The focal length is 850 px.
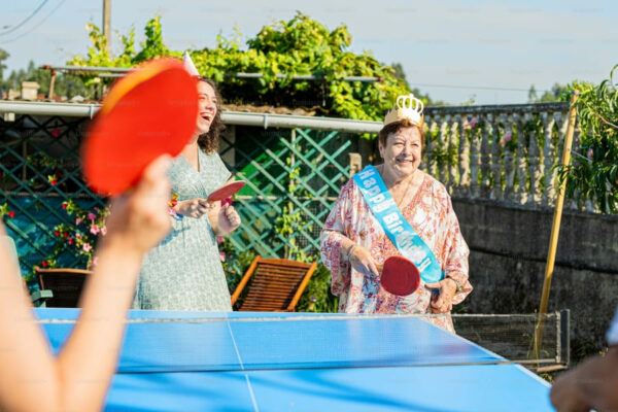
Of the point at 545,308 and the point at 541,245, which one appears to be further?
the point at 541,245

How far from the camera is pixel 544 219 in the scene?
8.27 m

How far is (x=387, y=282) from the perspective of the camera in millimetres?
4090

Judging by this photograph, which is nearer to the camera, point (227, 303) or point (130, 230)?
point (130, 230)

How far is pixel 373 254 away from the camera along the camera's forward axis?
4.41m

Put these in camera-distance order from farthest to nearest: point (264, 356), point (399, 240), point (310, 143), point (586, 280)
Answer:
point (310, 143), point (586, 280), point (399, 240), point (264, 356)

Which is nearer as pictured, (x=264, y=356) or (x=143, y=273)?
(x=264, y=356)

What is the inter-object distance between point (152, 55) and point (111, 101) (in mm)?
10567

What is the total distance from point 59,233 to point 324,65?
3.65 metres

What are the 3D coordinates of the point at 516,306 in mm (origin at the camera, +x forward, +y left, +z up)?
(8586, -2093, -1013)

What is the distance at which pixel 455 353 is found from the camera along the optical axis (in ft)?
10.6

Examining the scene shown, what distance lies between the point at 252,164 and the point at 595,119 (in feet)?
14.6

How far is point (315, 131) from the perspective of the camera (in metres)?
9.88

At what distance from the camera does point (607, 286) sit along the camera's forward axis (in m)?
7.50

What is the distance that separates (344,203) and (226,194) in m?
0.67

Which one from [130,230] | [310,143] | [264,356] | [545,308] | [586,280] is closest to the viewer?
[130,230]

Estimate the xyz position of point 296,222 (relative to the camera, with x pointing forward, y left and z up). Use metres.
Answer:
(9.69, 0.15, -0.19)

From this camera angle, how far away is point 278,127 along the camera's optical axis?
30.9ft

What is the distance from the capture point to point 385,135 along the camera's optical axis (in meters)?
4.53

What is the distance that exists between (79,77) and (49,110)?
254cm

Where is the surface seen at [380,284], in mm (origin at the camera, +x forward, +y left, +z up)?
(4230, -356, -392)

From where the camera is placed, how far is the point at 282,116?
9023mm

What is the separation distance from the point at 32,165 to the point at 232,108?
2.28 meters
